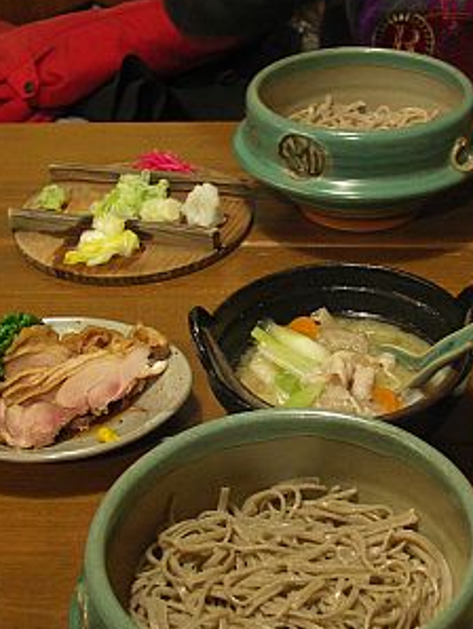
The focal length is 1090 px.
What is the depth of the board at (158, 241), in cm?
87.6
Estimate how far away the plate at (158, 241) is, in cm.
87.6
